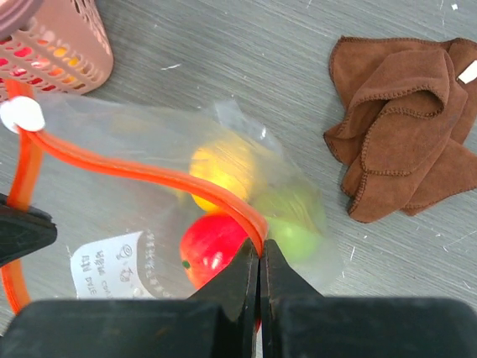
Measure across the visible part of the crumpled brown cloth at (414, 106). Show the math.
Real size ≈ 21.3 cm
Opposite edges: (413, 215), (416, 38)
Apparent size = √((416 - 413)² + (215 - 38)²) = 177 px
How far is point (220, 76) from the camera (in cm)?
39.7
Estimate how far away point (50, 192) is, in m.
0.388
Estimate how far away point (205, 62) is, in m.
0.397
